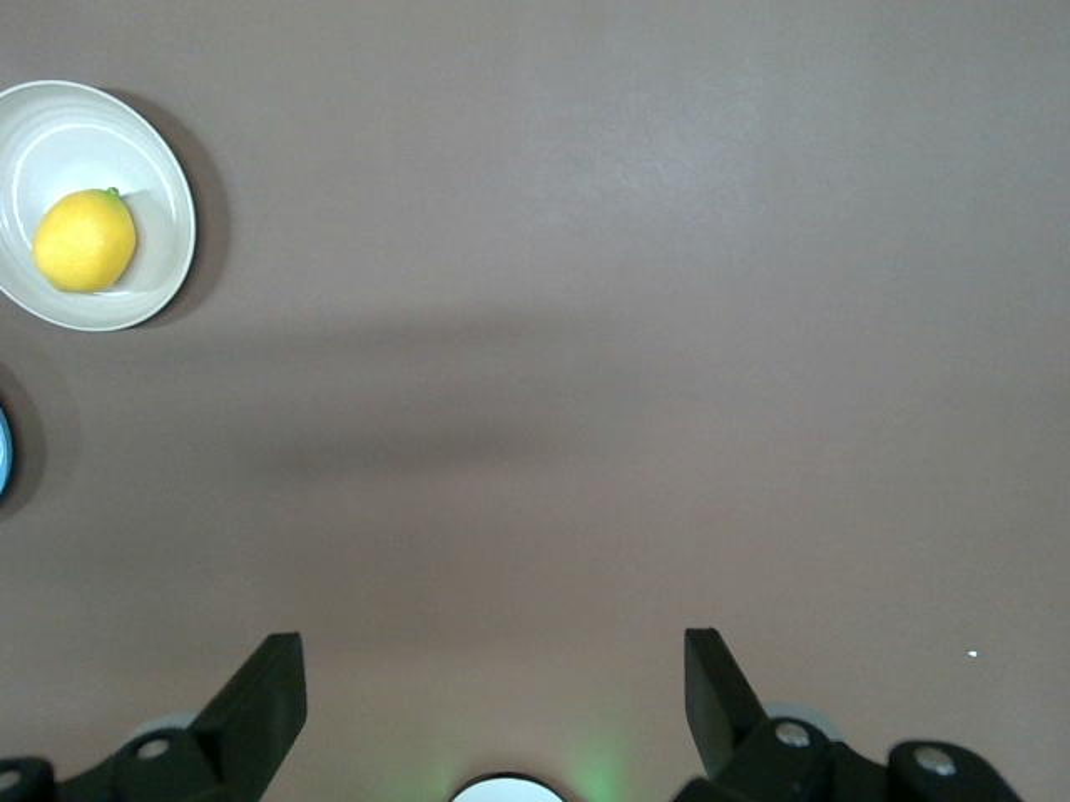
how wide is the lemon seen at (86, 239), more than 3.8 cm? Reply YES or NO. YES
